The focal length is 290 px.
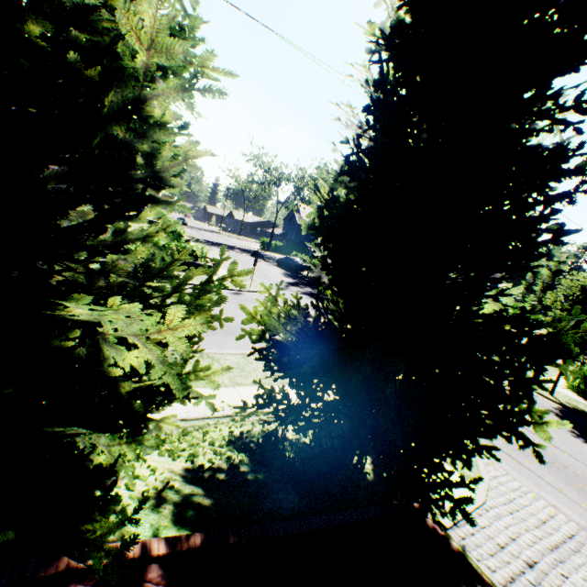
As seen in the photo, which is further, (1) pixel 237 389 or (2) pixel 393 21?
(1) pixel 237 389

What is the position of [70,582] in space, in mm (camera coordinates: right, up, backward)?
(-2008, -2602, -2639)

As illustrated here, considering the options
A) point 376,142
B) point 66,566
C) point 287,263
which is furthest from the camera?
point 287,263

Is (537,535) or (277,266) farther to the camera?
(277,266)

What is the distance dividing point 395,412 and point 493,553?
132 inches

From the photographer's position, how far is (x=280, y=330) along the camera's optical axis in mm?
5504

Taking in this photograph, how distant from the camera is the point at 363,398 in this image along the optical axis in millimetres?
4438

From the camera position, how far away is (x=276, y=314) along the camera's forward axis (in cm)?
595

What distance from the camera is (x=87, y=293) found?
2.57 metres

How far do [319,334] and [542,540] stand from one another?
6307 millimetres

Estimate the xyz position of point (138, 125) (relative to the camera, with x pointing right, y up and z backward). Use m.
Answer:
(-1.66, 1.79, -3.13)

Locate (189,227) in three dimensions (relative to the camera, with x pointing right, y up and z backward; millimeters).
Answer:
(-23675, 15123, -66750)

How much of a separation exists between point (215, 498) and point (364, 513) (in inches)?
95.6

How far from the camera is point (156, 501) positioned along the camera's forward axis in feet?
12.1

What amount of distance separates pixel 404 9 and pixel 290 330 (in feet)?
18.4

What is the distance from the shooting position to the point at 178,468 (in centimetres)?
450

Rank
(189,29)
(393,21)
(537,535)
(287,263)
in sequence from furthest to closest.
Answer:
(287,263), (537,535), (393,21), (189,29)

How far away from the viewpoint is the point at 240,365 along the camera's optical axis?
9.04 m

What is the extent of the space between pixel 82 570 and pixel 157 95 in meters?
4.07

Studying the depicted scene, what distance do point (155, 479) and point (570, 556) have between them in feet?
24.4

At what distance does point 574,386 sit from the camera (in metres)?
16.0

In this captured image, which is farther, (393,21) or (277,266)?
(277,266)

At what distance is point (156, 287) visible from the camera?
285 centimetres
